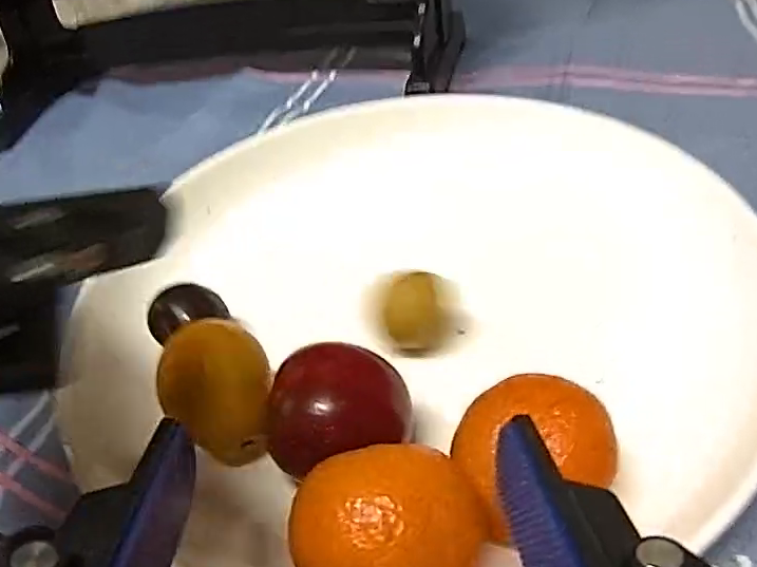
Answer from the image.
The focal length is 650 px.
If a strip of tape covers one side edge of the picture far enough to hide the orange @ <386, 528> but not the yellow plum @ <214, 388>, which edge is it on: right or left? Right.
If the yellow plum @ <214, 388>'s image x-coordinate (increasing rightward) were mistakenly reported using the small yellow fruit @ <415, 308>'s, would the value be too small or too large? Too large.
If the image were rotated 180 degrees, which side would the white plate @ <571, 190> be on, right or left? Left.
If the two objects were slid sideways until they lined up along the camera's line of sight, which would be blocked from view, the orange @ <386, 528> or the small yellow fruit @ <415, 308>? The small yellow fruit.
